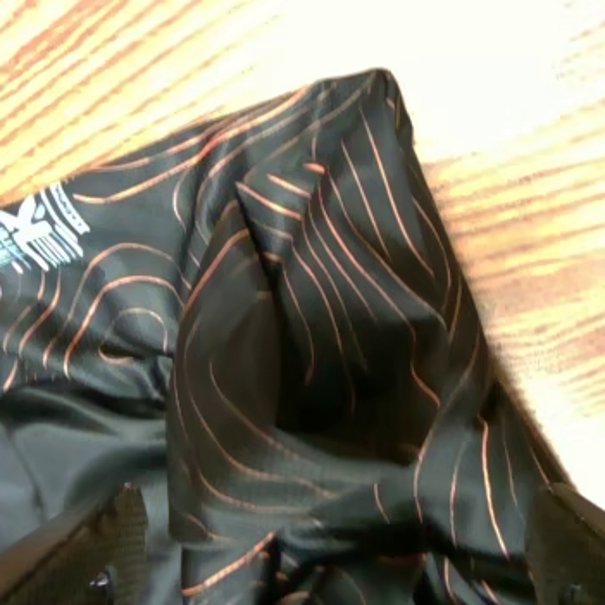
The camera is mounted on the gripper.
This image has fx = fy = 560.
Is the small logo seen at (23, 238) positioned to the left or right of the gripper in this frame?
Left
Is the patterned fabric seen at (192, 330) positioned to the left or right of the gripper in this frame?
Left
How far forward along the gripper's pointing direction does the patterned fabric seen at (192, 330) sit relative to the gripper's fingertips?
10.8 cm
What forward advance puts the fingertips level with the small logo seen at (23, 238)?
14.4 cm
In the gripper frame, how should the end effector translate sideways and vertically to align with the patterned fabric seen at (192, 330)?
5.2 cm to the left, 2.0 cm down
